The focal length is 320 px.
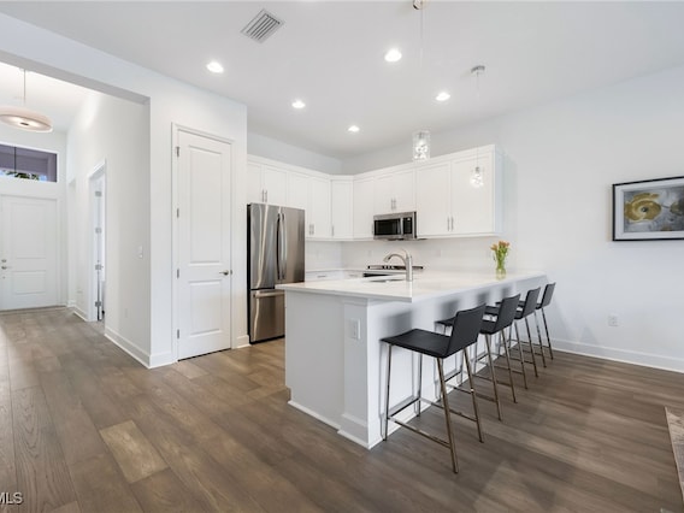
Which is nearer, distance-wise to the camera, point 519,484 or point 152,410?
point 519,484

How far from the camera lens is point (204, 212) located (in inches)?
141

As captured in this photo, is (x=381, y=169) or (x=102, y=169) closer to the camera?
(x=102, y=169)

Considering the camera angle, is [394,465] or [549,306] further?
[549,306]

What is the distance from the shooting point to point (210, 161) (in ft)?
12.0

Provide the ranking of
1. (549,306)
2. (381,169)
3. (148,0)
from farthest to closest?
(381,169) → (549,306) → (148,0)

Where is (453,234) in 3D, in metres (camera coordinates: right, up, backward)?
(1.51, 0.31, -4.46)

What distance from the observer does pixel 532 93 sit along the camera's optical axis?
12.5 feet

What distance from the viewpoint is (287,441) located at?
1.97 meters

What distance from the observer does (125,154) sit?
3.69 m

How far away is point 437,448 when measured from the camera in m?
1.95

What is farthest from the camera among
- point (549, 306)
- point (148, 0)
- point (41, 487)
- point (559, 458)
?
point (549, 306)

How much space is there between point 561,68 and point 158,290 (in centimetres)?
465

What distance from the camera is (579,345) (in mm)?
3889

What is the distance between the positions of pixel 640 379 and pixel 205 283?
4437 mm

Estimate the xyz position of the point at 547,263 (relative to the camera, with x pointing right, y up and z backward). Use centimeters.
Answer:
(251, -8, -408)

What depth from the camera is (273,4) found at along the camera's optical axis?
234cm

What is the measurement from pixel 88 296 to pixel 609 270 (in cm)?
731

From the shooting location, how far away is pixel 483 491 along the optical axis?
5.29ft

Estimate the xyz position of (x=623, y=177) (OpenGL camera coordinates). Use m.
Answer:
(3.04, 0.86, -3.64)

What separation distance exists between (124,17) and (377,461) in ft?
11.9

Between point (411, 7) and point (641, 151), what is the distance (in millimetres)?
2971

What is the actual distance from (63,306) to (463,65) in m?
8.41
